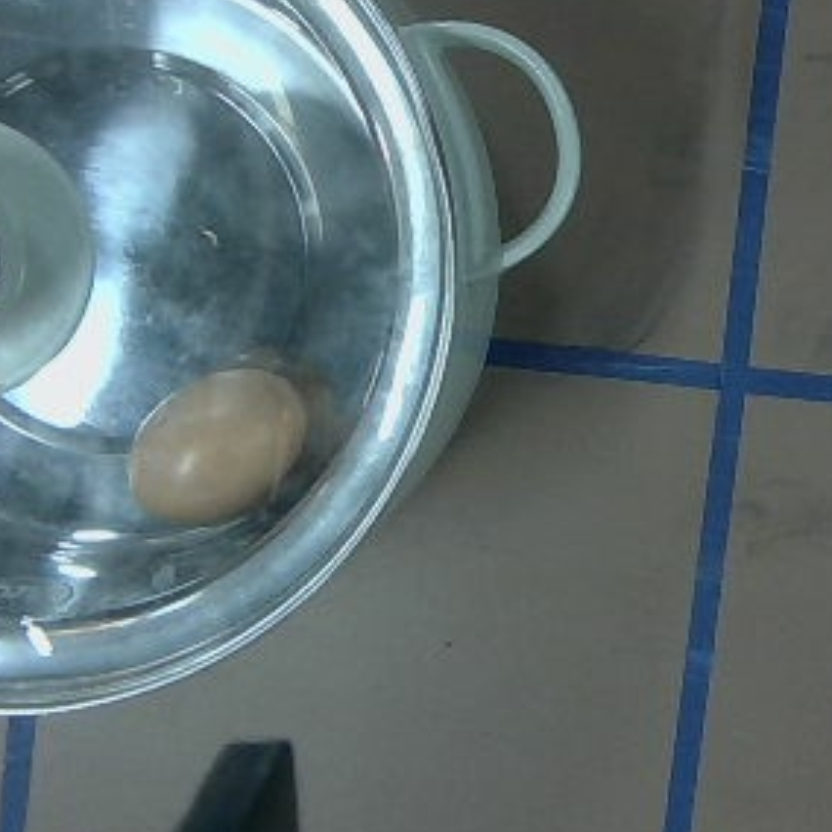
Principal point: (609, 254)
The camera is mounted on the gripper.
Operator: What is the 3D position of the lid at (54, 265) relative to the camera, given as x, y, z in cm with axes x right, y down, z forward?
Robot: -13.2, 0.3, 32.1
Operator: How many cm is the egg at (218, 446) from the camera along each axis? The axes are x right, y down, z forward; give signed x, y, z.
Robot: -11.7, 5.7, 40.4
